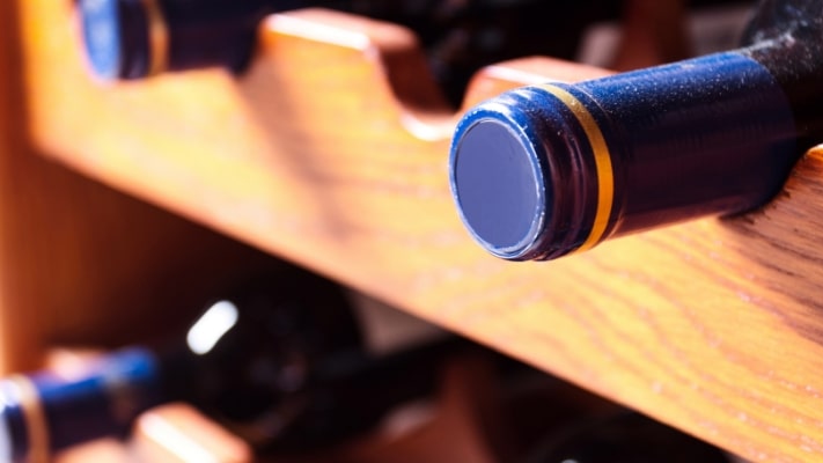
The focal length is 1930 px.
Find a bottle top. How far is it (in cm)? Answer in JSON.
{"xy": [526, 173], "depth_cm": 33.0}
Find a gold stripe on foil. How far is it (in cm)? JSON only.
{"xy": [600, 163], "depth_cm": 32.8}
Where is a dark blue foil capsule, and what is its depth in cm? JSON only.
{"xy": [623, 152], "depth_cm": 33.1}
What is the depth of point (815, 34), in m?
0.378
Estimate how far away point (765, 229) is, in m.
0.357
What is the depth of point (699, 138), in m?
0.340
